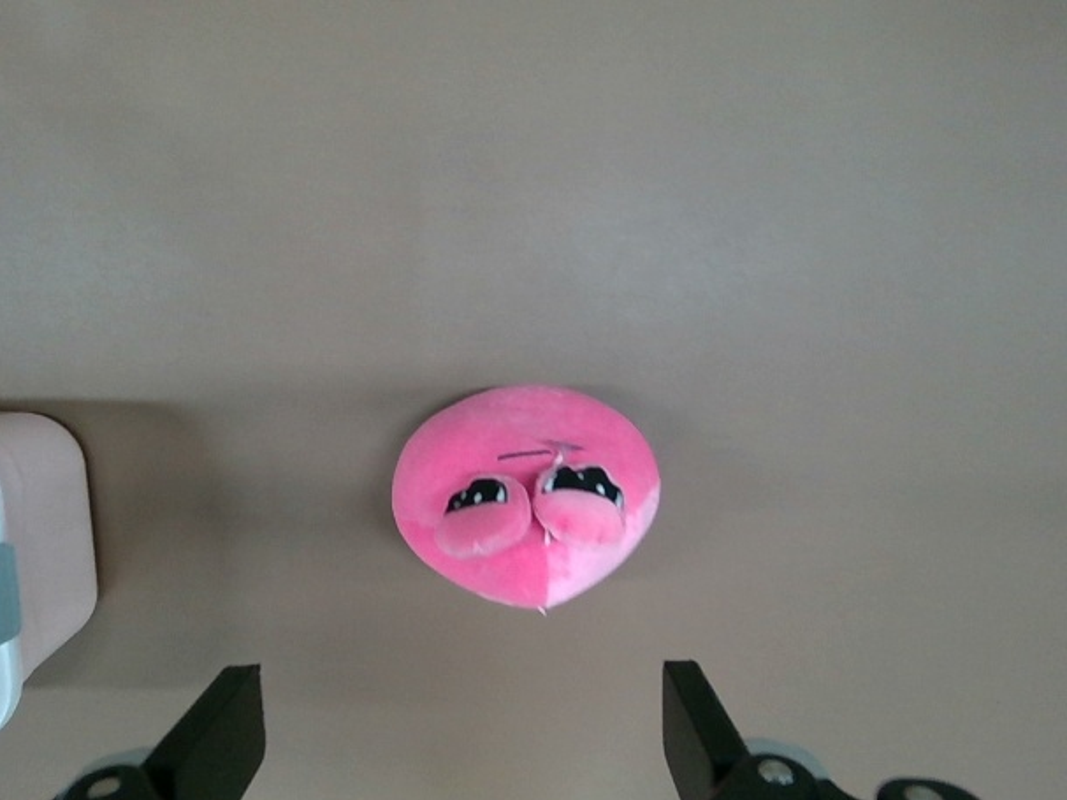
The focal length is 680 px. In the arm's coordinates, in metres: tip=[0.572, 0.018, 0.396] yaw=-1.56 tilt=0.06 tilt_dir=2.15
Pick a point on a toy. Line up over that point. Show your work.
Toy: pixel (526, 491)
Spot straight below the gripper: (507, 456)
Gap right in the image ≈ 0.012 m
Gap up in the image ≈ -0.015 m
Image right, in the arm's axes = (cos(yaw), sin(yaw)) = (cos(-1.56), sin(-1.56)) = (0.011, -1.000)
Image up, in the arm's axes = (-sin(yaw), cos(yaw)) = (1.000, 0.011)
Move = gap right × image right + gap up × image up = 0.012 × (0.011, -1.000) + (-0.015) × (1.000, 0.011) = (-0.015, -0.012) m
New position = tip + move = (0.572, 0.018) + (-0.015, -0.012) = (0.557, 0.006) m
Distance to move = √((-0.015)² + (-0.012)²) = 0.019 m
Lined up already (within 0.02 m)? 0.019 < 0.02, so yes
